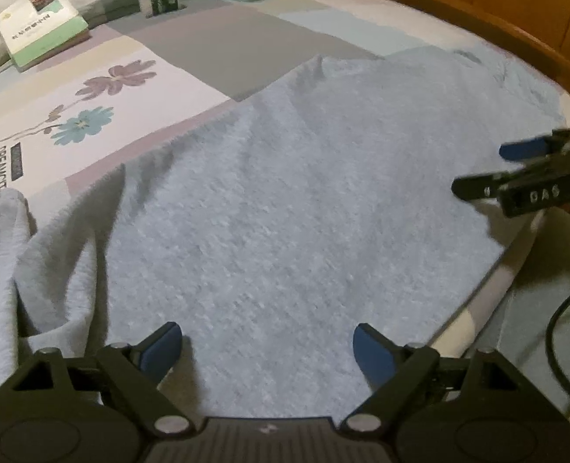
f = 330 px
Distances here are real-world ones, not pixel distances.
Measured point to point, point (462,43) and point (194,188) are 65 cm apart.
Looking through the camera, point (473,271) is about 18 cm away.
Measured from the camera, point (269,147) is 24 cm away.
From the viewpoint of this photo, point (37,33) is 42 cm away.
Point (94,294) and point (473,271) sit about 23 cm from each other.
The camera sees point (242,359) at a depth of 15 cm.
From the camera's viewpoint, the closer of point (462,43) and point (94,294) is point (94,294).
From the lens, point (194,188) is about 21 cm away.
